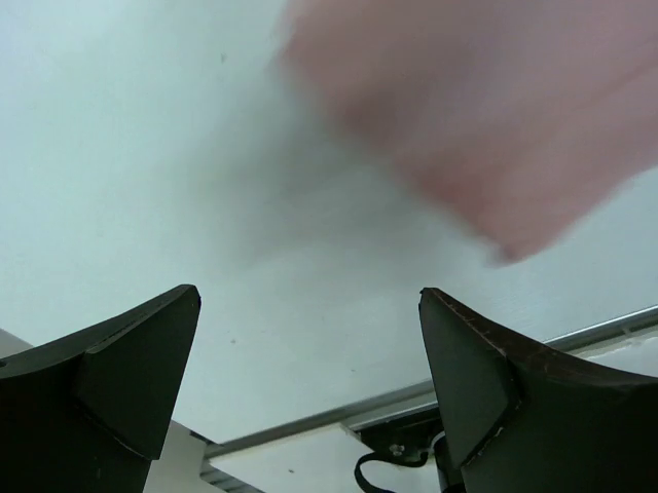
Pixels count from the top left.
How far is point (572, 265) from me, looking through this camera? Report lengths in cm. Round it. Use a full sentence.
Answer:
The estimated depth of point (572, 265) from the camera is 25 centimetres.
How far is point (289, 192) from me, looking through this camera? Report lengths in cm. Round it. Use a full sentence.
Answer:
The estimated depth of point (289, 192) from the camera is 23 centimetres.
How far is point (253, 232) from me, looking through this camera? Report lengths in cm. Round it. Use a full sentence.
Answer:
The estimated depth of point (253, 232) from the camera is 25 centimetres.
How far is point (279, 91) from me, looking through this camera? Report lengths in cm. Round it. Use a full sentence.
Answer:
The estimated depth of point (279, 91) from the camera is 19 centimetres.
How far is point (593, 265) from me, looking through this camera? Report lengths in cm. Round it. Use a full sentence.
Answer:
The estimated depth of point (593, 265) from the camera is 25 centimetres.
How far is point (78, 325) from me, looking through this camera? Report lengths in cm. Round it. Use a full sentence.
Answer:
The estimated depth of point (78, 325) from the camera is 31 centimetres.
